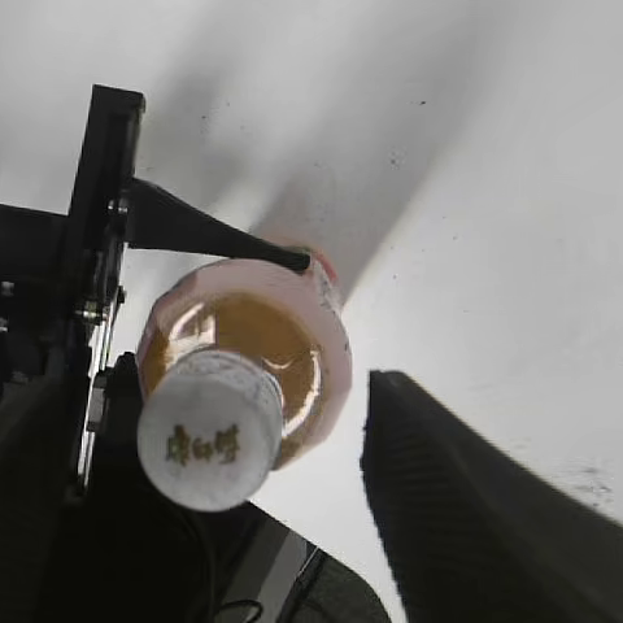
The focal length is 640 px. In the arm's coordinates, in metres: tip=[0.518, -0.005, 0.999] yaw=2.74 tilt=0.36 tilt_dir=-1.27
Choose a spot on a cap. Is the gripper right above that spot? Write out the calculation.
Cap: pixel (208, 445)
Spot straight below the gripper: (222, 411)
Gap right in the picture ≈ -0.003 m
Gap up in the picture ≈ -0.007 m
Picture right, in the arm's axes = (cos(yaw), sin(yaw)) = (cos(2.74), sin(2.74)) = (-0.920, 0.391)
Picture up, in the arm's axes = (-sin(yaw), cos(yaw)) = (-0.391, -0.920)
Move = gap right · picture right + gap up · picture up = -0.003 · (-0.920, 0.391) + (-0.007) · (-0.391, -0.920) = (0.005, 0.005) m
Target = tip + move = (0.518, -0.005) + (0.005, 0.005) = (0.523, 0.000) m
Length of the move = √(0.005² + 0.005²) = 0.007 m
Lined up (within 0.02 m)? 0.007 < 0.02, so yes
